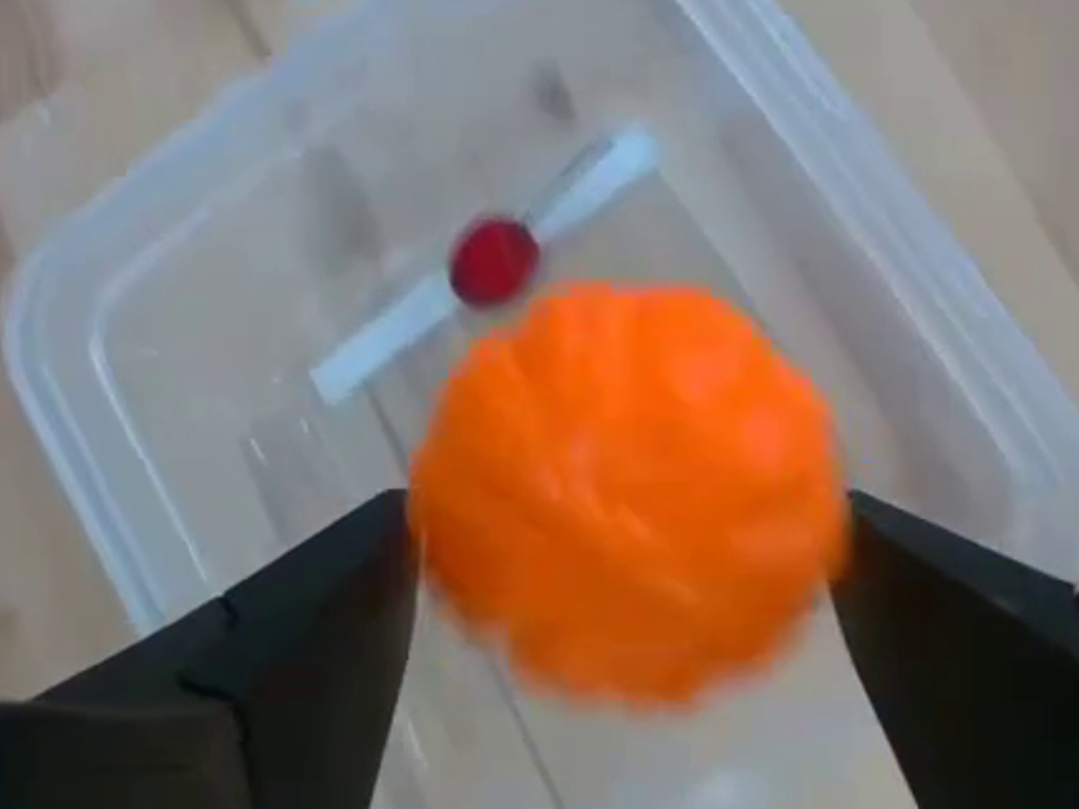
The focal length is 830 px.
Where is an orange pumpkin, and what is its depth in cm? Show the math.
Position in the image: (628, 510)
Endpoints: (488, 636), (775, 349)
Size in the image = sqrt((775 - 488)**2 + (636 - 349)**2) = 406 px
True size ~ 5.0 cm
Distance from the camera = focal length * true size / size in the image = 830 * 5.0 / 406 = 10.2 cm
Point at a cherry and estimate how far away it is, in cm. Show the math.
Position in the image: (500, 250)
Endpoints: (472, 303), (514, 220)
Size in the image = sqrt((514 - 472)**2 + (303 - 220)**2) = 93 px
True size ~ 2.4 cm
Distance from the camera = focal length * true size / size in the image = 830 * 2.4 / 93 = 21.4 cm
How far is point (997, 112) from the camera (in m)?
0.206
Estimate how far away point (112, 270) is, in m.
0.183
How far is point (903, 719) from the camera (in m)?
0.088
